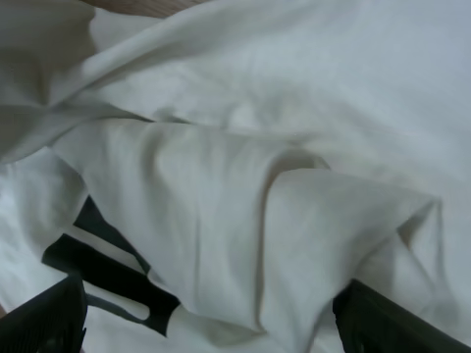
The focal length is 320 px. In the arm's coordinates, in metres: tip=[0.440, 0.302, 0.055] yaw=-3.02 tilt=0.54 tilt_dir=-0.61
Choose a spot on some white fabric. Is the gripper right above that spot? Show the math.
White fabric: at (387, 83)
Spot straight below the gripper: (236, 272)
Error right in the picture ≈ 0.047 m
Error up in the picture ≈ 0.069 m
Picture right, in the arm's axes = (cos(yaw), sin(yaw)) = (cos(-3.02), sin(-3.02)) = (-0.993, -0.121)
Picture up, in the arm's axes = (-sin(yaw), cos(yaw)) = (0.121, -0.993)
Move = error right · picture right + error up · picture up = 0.047 · (-0.993, -0.121) + 0.069 · (0.121, -0.993) = (-0.038, -0.074) m
New position = tip + move = (0.440, 0.302) + (-0.038, -0.074) = (0.402, 0.228) m
Length of the move = √((-0.038)² + (-0.074)²) = 0.083 m
Lined up (within 0.02 m)? 0.083 ≥ 0.02, so no
